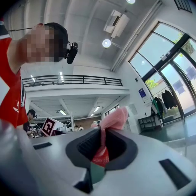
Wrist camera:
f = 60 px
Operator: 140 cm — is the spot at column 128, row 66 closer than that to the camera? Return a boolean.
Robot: False
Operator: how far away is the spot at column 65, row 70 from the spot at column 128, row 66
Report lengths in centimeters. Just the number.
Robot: 505
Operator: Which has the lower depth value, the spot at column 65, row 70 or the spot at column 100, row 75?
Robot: spot at column 100, row 75
